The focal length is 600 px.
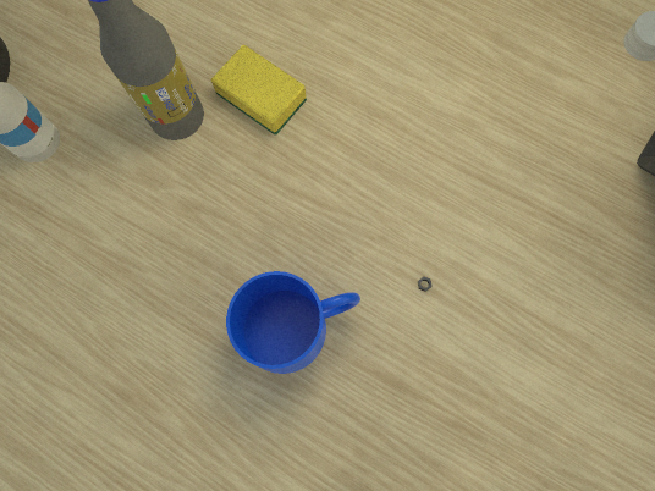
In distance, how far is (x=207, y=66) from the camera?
26.68 inches

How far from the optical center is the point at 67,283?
0.618m

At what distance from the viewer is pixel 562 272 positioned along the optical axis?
0.605 meters

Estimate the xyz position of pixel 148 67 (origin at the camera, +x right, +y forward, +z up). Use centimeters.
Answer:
(-15.6, 52.1, 15.5)

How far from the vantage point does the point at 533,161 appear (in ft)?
2.089

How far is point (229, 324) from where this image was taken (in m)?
0.521

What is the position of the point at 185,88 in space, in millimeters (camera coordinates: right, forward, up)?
(-140, 588, 154)

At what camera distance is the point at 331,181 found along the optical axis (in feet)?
2.092

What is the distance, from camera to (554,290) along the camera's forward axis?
600mm

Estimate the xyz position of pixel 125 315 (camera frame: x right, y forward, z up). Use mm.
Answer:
(-200, 607, -69)

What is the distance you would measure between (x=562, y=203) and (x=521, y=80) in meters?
0.151

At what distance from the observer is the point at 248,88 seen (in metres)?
0.634

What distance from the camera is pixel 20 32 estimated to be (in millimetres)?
696
